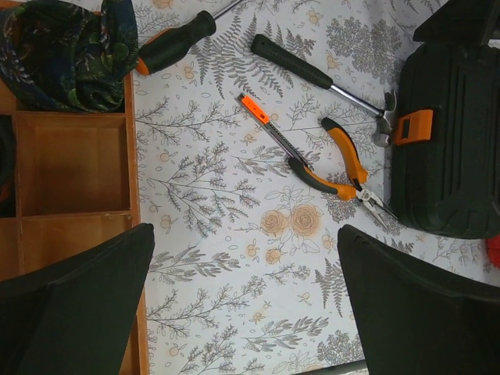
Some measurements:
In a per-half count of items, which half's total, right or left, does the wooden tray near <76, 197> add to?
Left
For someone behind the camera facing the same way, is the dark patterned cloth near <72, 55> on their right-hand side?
No
